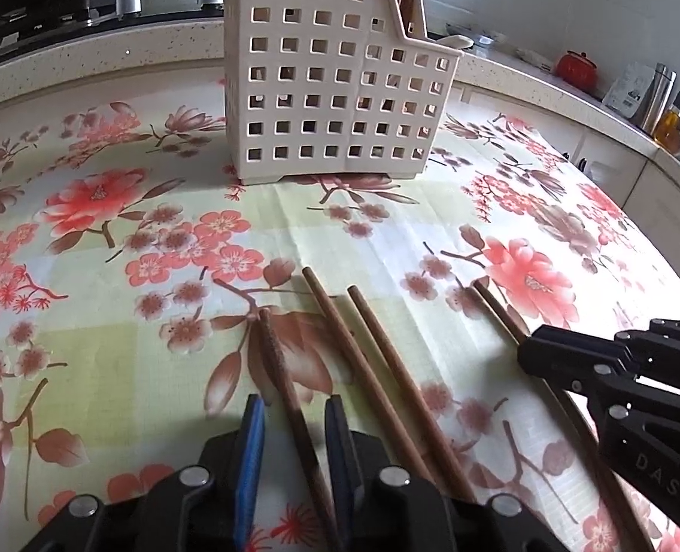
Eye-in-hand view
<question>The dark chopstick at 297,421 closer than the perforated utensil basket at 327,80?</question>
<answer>Yes.</answer>
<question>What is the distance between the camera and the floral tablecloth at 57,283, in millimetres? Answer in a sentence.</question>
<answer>The distance from the camera to the floral tablecloth at 57,283 is 150 mm.</answer>
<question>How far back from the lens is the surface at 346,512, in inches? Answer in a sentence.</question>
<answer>Seen from the camera, the surface at 346,512 lies at a depth of 2.7 in.</answer>
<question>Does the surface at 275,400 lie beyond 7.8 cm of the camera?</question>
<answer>Yes.</answer>
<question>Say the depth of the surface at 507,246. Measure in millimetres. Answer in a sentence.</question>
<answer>Seen from the camera, the surface at 507,246 lies at a depth of 239 mm.</answer>
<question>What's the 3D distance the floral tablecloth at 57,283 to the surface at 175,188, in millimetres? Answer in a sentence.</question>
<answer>Taking depth into account, the floral tablecloth at 57,283 and the surface at 175,188 are 102 mm apart.</answer>
